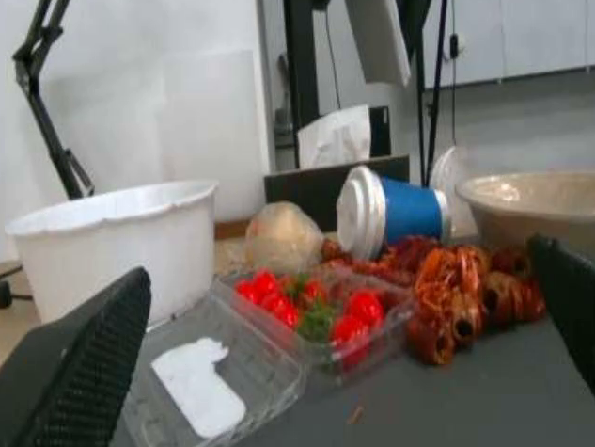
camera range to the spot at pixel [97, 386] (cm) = 9.5
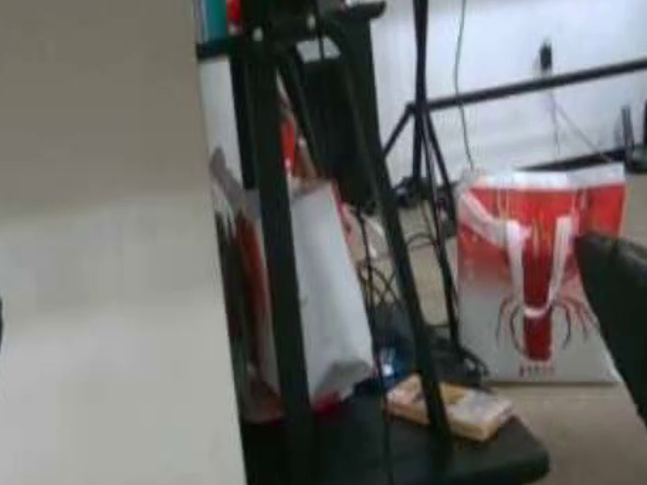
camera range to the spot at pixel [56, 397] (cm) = 81.2
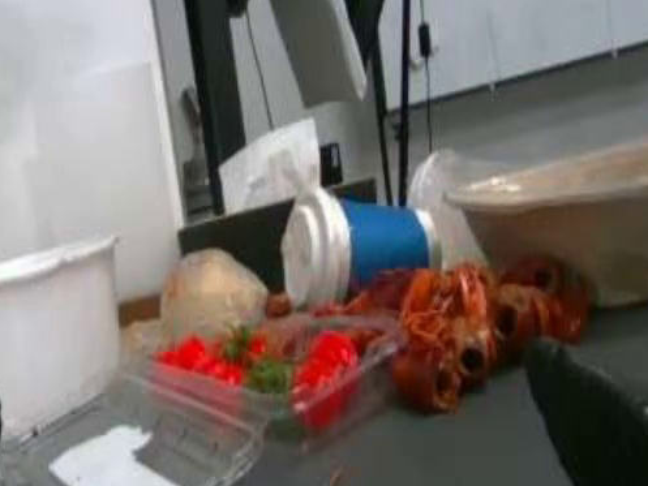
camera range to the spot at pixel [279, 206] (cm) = 70.3
